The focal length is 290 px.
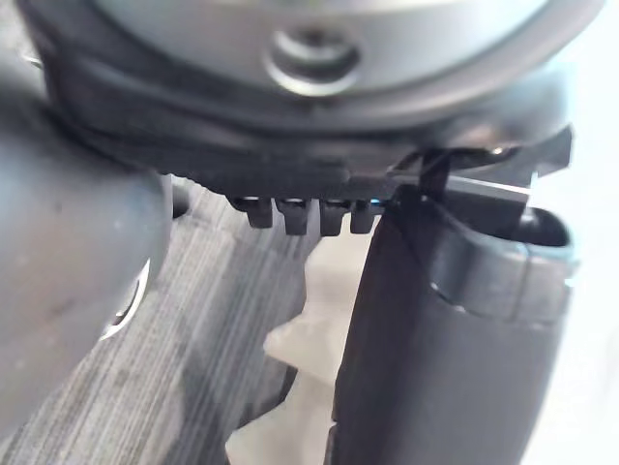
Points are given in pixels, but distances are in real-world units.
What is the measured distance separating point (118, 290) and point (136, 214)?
0.03 meters

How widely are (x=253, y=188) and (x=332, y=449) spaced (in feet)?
0.23

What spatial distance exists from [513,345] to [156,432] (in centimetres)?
65.1

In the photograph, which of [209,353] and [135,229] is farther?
[209,353]

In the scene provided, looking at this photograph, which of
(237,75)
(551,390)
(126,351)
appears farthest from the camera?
(126,351)

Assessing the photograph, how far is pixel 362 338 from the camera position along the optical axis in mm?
66

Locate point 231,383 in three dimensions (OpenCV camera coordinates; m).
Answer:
(-0.182, 0.271, 0.584)

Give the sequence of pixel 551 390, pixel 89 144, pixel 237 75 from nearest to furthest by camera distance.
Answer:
pixel 237 75
pixel 89 144
pixel 551 390

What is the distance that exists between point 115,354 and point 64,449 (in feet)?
0.52

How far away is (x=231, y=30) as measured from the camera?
0.04 metres

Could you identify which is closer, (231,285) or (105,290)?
(105,290)

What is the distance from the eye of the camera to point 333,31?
0.135 feet

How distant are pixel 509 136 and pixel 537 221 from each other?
0.054 feet

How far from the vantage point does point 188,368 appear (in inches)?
21.54

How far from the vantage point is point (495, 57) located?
0.04 metres

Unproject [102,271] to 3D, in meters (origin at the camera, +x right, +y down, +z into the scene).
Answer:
(-0.067, 0.007, 0.089)

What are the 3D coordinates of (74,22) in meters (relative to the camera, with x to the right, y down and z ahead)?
(-0.035, -0.032, 0.040)

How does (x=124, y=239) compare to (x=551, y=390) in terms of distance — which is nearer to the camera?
(x=124, y=239)

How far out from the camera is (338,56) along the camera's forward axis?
44 mm

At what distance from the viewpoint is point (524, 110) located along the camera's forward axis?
1.85 inches

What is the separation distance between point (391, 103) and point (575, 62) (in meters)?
0.03

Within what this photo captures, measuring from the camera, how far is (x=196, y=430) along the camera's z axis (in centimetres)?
54.9

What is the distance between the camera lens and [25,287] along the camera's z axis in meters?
0.07
